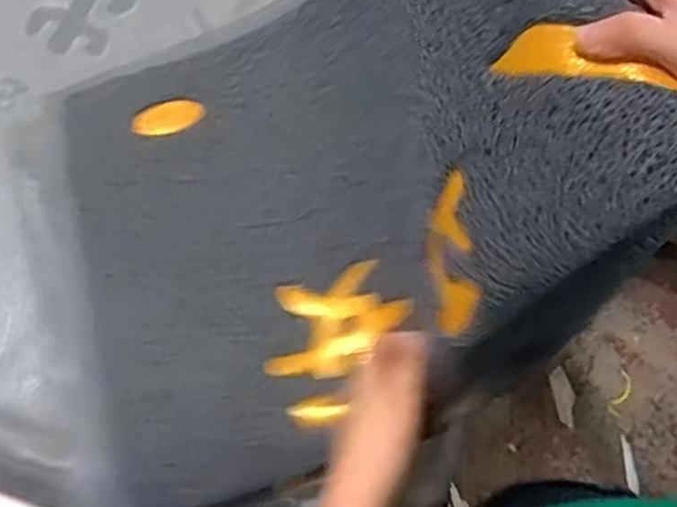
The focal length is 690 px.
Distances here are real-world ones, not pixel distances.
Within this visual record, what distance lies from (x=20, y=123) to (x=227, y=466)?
0.39 meters

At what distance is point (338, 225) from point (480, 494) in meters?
0.97

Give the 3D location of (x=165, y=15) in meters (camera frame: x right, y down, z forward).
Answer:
(-0.186, -0.258, 0.729)

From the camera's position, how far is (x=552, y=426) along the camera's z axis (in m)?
1.41

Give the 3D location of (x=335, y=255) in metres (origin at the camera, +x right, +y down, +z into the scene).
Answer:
(-0.002, 0.000, 0.572)

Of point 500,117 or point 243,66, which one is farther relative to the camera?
point 243,66

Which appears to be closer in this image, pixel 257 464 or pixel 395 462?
pixel 395 462

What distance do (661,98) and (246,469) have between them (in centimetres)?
37.4

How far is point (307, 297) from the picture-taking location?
0.57m

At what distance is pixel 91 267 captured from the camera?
0.57 meters

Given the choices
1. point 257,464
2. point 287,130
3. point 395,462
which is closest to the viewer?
point 395,462

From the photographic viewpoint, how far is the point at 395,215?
21.85 inches

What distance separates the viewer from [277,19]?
25.80 inches

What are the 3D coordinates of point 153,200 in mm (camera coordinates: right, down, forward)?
(-161, -49, 605)

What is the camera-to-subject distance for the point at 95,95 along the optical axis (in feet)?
2.20

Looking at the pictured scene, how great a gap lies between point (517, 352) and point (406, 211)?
0.513 ft

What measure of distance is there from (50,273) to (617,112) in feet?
1.52

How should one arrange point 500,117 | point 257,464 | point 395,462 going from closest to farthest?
point 500,117
point 395,462
point 257,464

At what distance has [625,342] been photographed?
1496mm

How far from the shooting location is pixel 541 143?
1.125ft

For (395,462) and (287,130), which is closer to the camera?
(395,462)

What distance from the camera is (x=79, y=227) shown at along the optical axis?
589 millimetres

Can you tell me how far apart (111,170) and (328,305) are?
0.762 ft
